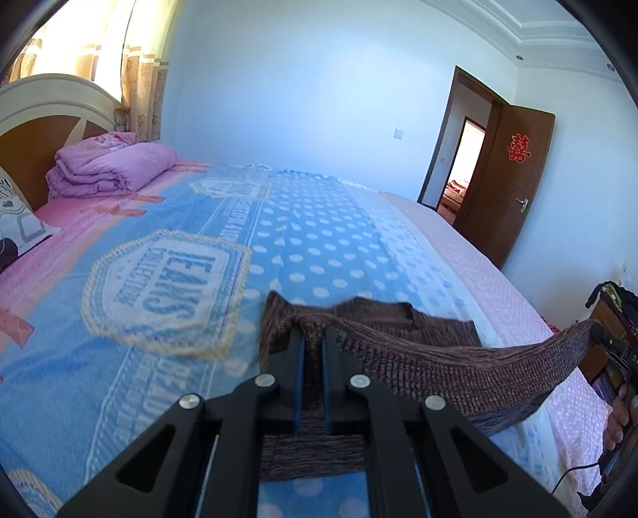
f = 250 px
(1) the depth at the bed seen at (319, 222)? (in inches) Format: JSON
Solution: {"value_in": 28.3}
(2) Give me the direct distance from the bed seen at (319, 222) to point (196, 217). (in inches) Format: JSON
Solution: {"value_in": 14.0}
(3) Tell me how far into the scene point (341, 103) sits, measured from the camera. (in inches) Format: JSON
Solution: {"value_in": 69.5}
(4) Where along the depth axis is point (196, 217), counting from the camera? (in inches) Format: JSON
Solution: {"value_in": 23.2}
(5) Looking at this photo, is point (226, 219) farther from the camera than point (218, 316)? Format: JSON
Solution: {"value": true}
